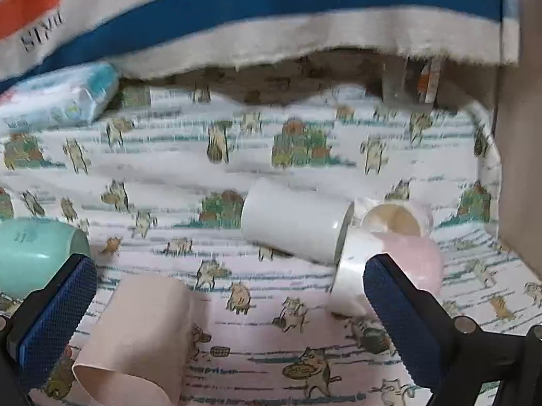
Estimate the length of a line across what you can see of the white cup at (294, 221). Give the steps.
Actual size ≈ 7.1 cm
Edges: (287, 251), (303, 190)
Size in pixels = √((303 − 287)² + (251 − 190)²) = 63 px
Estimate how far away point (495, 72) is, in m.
0.336
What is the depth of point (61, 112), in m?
0.382
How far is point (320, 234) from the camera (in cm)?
31.8
